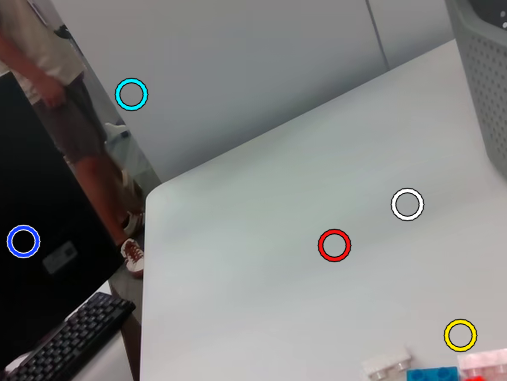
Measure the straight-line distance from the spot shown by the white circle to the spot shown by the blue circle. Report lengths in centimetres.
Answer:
52.6cm
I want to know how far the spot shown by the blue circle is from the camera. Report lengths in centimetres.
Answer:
73.0cm
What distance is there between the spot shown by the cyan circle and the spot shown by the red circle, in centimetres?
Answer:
41.1cm
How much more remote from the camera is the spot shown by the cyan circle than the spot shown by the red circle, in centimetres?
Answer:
26.6cm
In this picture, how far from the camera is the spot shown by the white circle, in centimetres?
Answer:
49.0cm
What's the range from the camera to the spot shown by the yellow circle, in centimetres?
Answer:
35.0cm
